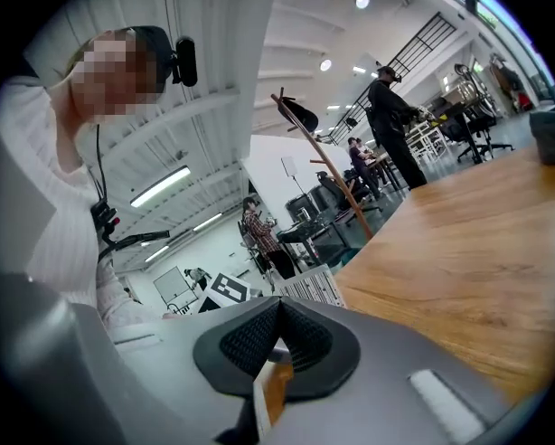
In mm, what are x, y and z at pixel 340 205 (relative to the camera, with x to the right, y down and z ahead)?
(1093, -296, 2243)

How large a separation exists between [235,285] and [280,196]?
2938 millimetres

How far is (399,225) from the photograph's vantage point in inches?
14.90

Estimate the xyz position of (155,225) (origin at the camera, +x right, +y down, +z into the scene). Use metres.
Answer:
(-3.486, 0.068, 3.158)

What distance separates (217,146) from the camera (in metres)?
2.368

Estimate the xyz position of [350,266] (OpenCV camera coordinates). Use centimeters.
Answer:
(21.8, 13.1, 36.9)

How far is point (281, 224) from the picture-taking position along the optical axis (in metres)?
2.936

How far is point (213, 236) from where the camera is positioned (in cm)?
434.1

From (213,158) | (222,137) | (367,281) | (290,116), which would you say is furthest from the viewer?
(213,158)

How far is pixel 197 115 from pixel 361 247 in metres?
2.758

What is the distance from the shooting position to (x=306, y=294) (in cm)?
17.3

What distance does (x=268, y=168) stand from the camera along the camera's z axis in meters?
3.061

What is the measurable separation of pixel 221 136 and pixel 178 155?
0.925 m

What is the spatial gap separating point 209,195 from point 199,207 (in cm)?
60.4

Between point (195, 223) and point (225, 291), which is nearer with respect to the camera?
point (225, 291)

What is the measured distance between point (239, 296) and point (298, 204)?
2.931 meters

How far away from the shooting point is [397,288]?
0.620 feet

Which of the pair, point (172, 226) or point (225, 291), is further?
point (172, 226)

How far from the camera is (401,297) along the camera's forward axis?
16.7 cm

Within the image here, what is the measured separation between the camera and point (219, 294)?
0.502 feet

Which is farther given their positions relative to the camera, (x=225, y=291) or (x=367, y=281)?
(x=367, y=281)

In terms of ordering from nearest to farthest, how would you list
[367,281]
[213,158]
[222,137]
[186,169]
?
[367,281], [186,169], [222,137], [213,158]

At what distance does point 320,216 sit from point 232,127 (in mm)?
2136
